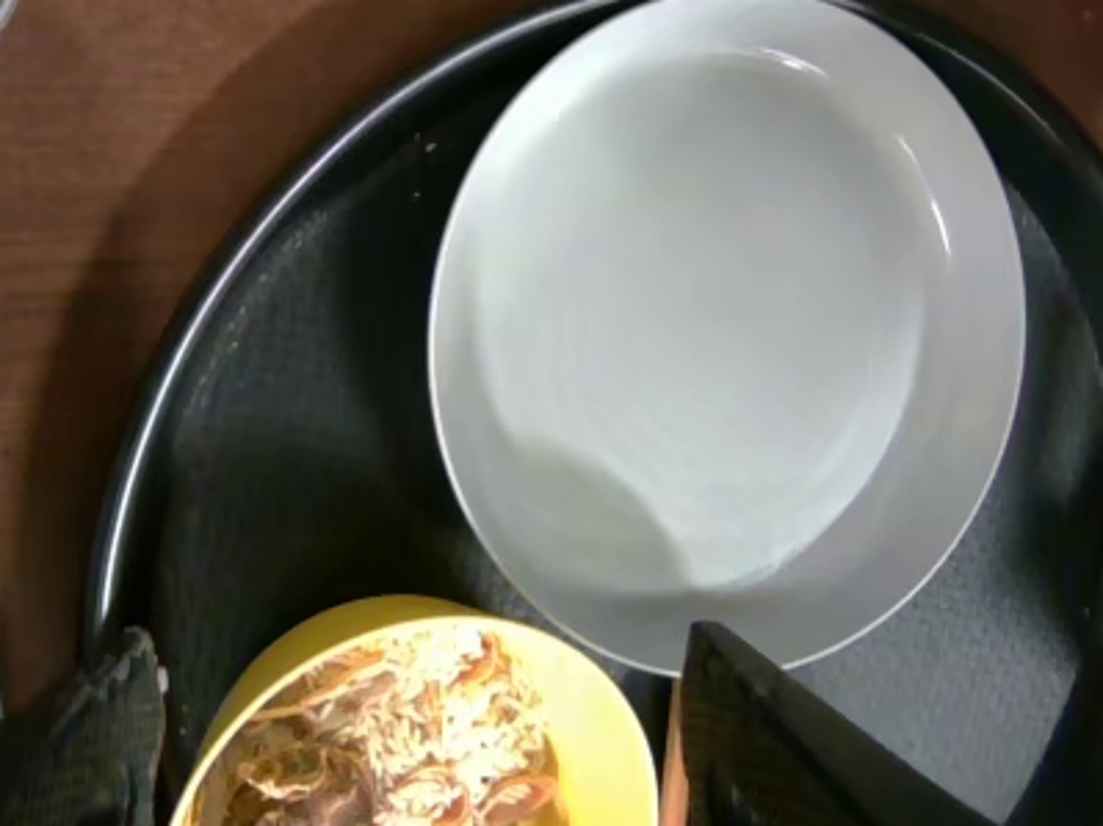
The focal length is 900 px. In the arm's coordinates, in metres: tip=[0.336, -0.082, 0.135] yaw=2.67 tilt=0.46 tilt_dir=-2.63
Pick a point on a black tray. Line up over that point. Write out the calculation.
Black tray: at (280, 506)
Spot straight below the gripper: (274, 442)
Error right in the picture ≈ 0.001 m
Error up in the picture ≈ -0.017 m
Picture right, in the arm's axes = (cos(yaw), sin(yaw)) = (cos(2.67), sin(2.67)) = (-0.891, 0.454)
Picture up, in the arm's axes = (-sin(yaw), cos(yaw)) = (-0.454, -0.891)
Move = error right · picture right + error up · picture up = 0.001 · (-0.891, 0.454) + (-0.017) · (-0.454, -0.891) = (0.007, 0.016) m
New position = tip + move = (0.336, -0.082) + (0.007, 0.016) = (0.343, -0.066) m
Length of the move = √(0.007² + 0.016²) = 0.017 m
Lined up before the move (within 0.02 m)? 0.017 < 0.02, so yes
